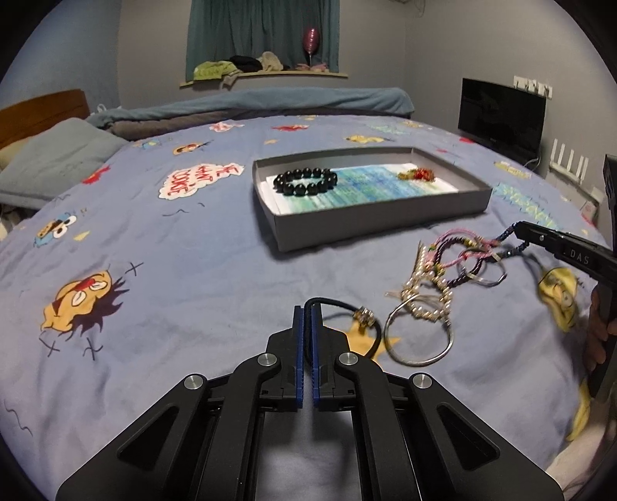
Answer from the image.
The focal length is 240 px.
### How far back from the lens is the surface at (x=274, y=133)?
a. 0.649 meters b. 0.295 meters
a

### Compute the norm of the vector from the surface at (x=162, y=80) to the surface at (x=274, y=133).
a. 3.318 meters b. 1.932 meters
b

### I want to know how far the surface at (x=221, y=341) is from the camera.
a. 0.474 meters b. 0.132 meters c. 0.202 meters d. 0.309 meters
b

### which is nearer, the surface at (x=275, y=447) or the surface at (x=120, y=219)
a. the surface at (x=120, y=219) b. the surface at (x=275, y=447)
b

### Can you measure the surface at (x=215, y=100) to the surface at (x=221, y=341)?
a. 0.620 meters b. 1.192 meters
b

### Estimate the distance from the camera to the surface at (x=215, y=100).
a. 0.419 meters b. 0.916 meters c. 2.003 meters
b

### What is the depth value of the surface at (x=162, y=80)?
a. 1.430 meters b. 2.969 meters
a

### Report the depth value at the surface at (x=439, y=340).
a. 0.062 meters b. 0.131 meters c. 0.029 meters
b

